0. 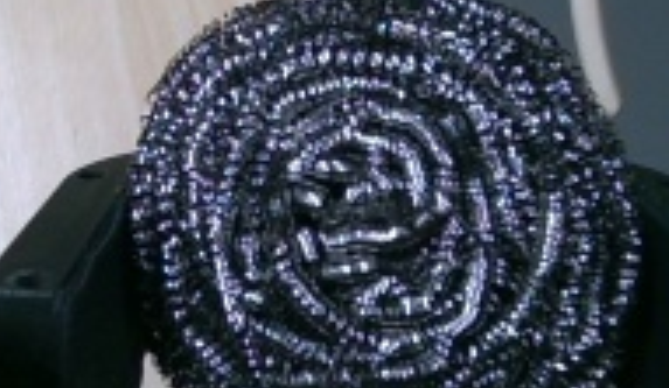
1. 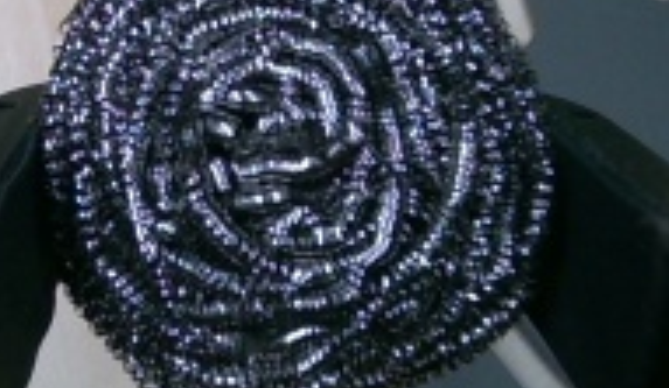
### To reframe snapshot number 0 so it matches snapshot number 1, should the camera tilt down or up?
Down.

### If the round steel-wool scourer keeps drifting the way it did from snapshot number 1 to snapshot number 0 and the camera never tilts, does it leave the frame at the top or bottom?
Bottom.

